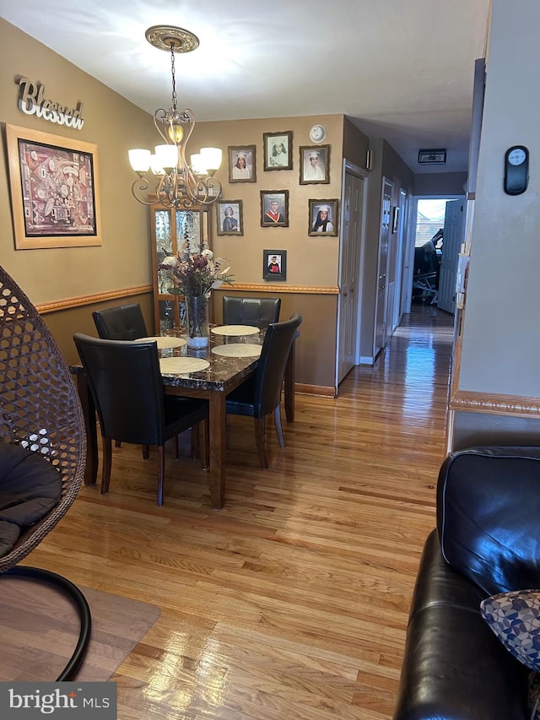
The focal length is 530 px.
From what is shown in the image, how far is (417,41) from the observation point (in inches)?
119

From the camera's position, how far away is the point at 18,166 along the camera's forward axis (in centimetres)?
321

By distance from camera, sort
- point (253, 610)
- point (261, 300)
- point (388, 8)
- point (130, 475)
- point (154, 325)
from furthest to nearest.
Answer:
1. point (154, 325)
2. point (261, 300)
3. point (130, 475)
4. point (388, 8)
5. point (253, 610)

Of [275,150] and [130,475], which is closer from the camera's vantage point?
[130,475]

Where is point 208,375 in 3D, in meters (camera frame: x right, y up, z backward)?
(-0.31, -0.08, -2.71)

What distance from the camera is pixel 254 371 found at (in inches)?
123

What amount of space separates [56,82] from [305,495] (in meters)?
3.07

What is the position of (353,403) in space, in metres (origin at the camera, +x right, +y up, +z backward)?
(0.71, -0.37, -4.50)

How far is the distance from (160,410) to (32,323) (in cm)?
91

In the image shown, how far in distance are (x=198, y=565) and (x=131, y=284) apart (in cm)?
285

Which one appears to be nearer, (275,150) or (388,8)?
(388,8)

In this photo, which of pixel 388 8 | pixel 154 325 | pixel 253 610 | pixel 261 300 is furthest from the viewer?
pixel 154 325

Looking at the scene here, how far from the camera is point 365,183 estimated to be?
5301 mm

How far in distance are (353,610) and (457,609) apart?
90 cm

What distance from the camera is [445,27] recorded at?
9.40 feet

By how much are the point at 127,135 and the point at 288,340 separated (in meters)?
2.41

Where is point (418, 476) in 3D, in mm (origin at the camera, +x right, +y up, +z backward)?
(890, -700, -3176)

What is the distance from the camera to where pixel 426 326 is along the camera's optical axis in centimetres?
837

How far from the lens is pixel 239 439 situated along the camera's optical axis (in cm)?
378

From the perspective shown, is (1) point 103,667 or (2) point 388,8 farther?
(2) point 388,8

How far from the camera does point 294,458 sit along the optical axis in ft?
11.2

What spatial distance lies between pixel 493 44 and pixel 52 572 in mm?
2511

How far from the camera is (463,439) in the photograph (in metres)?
1.85
